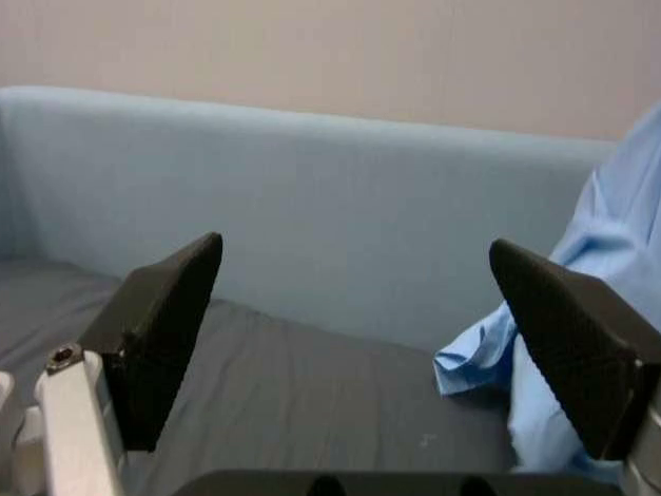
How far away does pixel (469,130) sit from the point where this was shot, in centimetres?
74.0 cm.

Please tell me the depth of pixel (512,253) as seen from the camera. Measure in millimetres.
115 mm.

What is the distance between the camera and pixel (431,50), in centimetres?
79.6 cm.

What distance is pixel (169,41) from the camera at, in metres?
0.936 m.

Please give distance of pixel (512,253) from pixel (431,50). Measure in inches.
30.9 in.

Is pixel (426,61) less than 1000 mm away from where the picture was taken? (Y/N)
Y.

